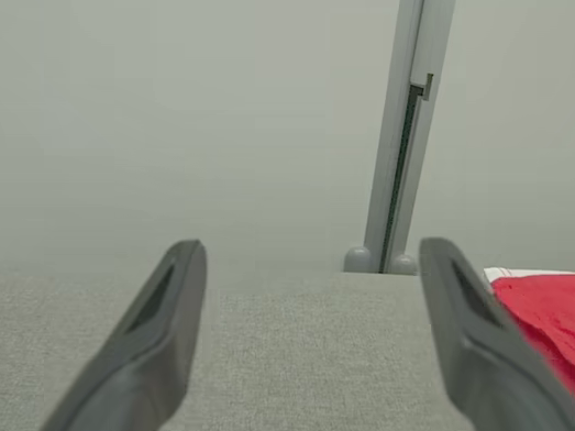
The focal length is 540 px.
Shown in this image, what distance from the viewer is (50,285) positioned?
0.423m

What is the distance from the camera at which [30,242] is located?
2.635ft

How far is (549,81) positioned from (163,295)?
0.741 metres

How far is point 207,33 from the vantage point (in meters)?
0.690

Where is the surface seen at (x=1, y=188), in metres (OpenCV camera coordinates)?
(-0.393, -0.037, 0.769)

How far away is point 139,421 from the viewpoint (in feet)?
0.234

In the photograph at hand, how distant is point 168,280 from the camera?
0.092 m

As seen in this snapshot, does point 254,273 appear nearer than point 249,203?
Yes

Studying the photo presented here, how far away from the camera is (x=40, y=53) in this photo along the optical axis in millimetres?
697

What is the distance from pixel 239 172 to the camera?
0.763m

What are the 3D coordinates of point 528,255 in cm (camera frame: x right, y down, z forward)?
(37.0, 6.2, 80.1)

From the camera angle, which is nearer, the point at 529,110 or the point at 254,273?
the point at 254,273

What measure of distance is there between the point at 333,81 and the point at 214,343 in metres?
0.457

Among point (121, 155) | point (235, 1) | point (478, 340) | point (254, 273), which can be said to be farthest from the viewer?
point (121, 155)

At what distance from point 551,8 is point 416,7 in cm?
17.4

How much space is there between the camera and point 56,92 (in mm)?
717

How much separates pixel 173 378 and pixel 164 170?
70.2 cm

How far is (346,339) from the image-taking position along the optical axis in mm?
369

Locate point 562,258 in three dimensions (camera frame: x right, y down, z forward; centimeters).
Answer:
(42.8, 6.8, 80.6)

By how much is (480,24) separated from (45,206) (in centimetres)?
64.0

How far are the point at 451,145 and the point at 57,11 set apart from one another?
53.6 cm

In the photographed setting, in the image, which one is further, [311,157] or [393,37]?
[311,157]

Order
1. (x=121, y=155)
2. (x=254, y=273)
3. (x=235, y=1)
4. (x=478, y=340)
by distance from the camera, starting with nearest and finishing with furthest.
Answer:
(x=478, y=340) < (x=254, y=273) < (x=235, y=1) < (x=121, y=155)
